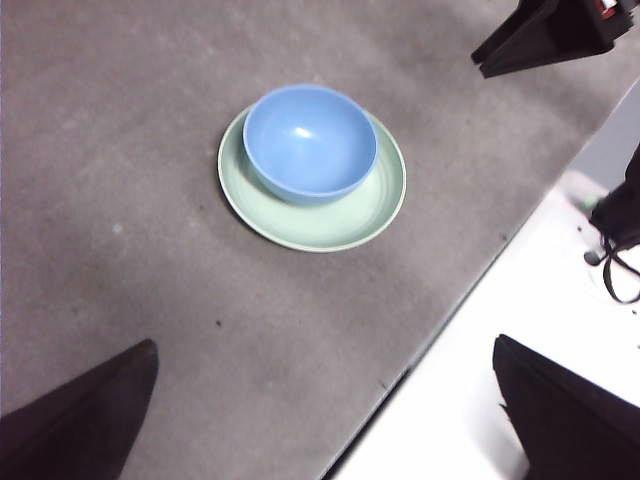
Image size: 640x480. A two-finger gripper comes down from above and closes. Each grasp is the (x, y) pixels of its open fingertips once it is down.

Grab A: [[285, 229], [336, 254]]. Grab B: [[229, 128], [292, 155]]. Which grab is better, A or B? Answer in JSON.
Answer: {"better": "B", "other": "misses"}

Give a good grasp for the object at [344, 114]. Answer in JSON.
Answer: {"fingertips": [[316, 158], [378, 182]]}

